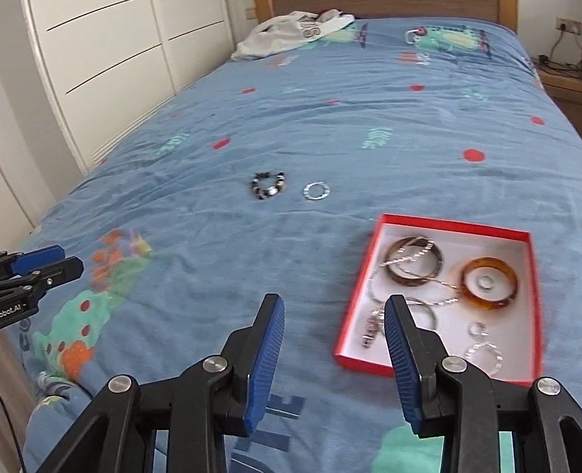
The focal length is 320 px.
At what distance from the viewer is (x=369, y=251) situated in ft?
1.238

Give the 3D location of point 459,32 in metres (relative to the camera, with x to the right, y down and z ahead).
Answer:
(0.712, -0.893, 1.064)

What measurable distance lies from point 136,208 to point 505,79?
115.7 centimetres

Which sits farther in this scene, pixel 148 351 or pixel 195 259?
pixel 195 259

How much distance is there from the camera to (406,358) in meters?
0.084

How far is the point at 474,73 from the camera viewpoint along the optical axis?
34.24 inches

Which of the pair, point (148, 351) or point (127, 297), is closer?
point (148, 351)

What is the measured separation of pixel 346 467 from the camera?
0.244 meters

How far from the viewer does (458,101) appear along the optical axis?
2.347 feet

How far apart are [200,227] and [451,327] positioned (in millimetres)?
406

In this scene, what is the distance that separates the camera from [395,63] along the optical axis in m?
0.998

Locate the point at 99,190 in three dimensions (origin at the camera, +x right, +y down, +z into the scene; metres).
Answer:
(-0.518, -0.113, 0.756)

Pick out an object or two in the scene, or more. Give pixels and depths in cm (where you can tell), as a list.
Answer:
- amber bangle (489, 284)
- red tray (533, 282): 28.6 cm
- dark beaded bracelet (268, 185)
- silver ring (317, 191)

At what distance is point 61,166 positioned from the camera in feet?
3.966

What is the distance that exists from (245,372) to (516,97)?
3.325 feet

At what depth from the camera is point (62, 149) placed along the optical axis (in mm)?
1112

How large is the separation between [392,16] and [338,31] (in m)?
0.426

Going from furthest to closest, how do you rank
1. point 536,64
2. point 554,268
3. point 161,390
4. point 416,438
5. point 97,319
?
point 536,64
point 97,319
point 554,268
point 416,438
point 161,390
